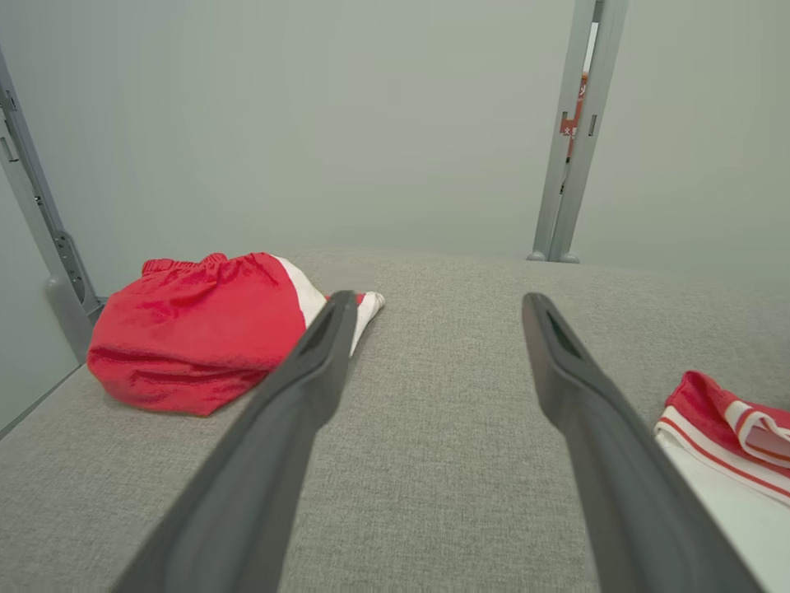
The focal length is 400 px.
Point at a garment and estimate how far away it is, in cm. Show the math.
Position in the image: (202, 326)
Edges: (121, 400), (272, 256)
Size in pixels = √((272 - 121)² + (400 - 256)²) = 209 px
Physical size ≈ 16.1 cm
Depth = focal length · physical size / size in pixels = 400 · 16.1 / 209 = 30.8 cm
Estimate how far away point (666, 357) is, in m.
0.309
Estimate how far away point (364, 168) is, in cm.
72.7
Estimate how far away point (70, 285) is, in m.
0.622
